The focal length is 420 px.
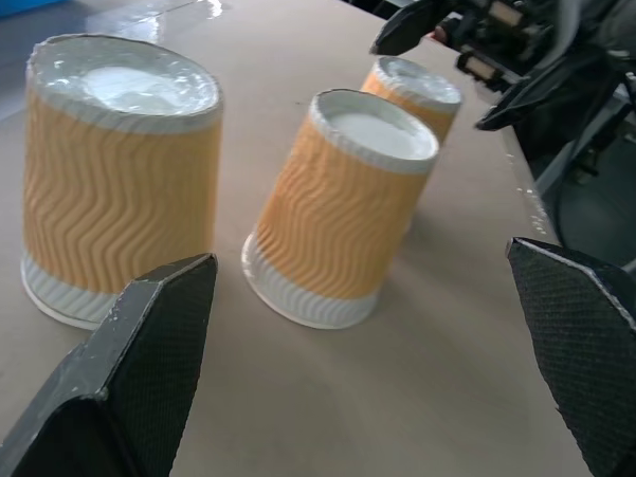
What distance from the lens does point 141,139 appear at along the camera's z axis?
0.118 metres

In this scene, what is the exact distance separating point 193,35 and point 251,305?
303mm

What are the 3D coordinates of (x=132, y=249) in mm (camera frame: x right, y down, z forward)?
(-60, 3, 137)

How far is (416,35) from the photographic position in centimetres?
26.2

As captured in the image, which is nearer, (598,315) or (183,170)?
(598,315)

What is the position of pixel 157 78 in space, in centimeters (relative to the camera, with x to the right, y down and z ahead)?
(-5.1, -5.1, 13.4)

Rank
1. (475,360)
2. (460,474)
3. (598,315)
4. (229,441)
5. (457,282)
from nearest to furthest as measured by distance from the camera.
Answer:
1. (598,315)
2. (229,441)
3. (460,474)
4. (475,360)
5. (457,282)

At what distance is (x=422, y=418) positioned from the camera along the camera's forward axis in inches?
6.70

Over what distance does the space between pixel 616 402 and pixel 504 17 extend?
0.239m

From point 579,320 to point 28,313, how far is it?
0.162 m

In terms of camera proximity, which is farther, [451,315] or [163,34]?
[163,34]

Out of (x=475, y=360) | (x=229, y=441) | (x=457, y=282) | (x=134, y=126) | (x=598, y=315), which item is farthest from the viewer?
(x=457, y=282)

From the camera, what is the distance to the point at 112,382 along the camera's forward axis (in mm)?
57

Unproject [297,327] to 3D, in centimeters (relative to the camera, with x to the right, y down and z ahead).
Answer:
(-0.9, 3.9, 18.3)

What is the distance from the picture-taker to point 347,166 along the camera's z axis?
0.151 meters

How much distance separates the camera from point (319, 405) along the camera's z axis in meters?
0.159

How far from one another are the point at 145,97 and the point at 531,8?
218 mm

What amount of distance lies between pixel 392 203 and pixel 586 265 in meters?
0.090

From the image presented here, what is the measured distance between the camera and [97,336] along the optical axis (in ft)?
0.210

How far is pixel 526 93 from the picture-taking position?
0.714ft

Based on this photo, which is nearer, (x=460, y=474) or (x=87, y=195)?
(x=87, y=195)

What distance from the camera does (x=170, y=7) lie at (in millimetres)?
410

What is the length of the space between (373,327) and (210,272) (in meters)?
0.117
